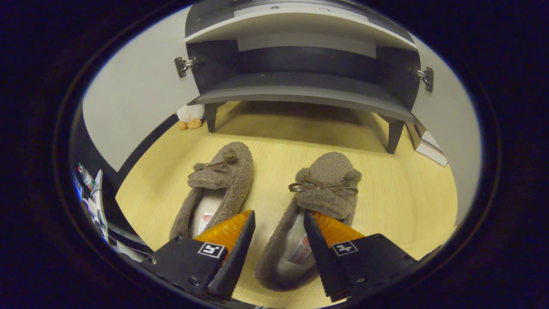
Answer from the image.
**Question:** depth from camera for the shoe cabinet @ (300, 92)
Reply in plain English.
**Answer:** Around 19.7 cm.

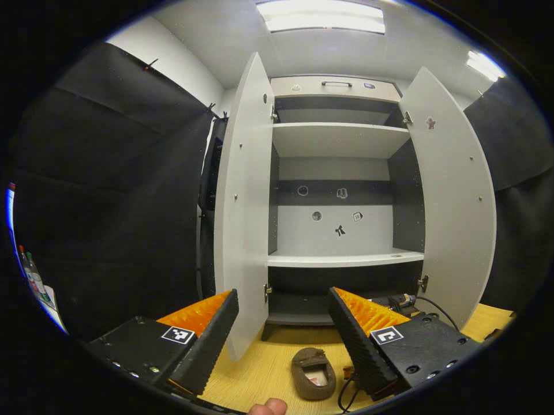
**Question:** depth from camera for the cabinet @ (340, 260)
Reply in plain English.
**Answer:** Around 45.9 cm.

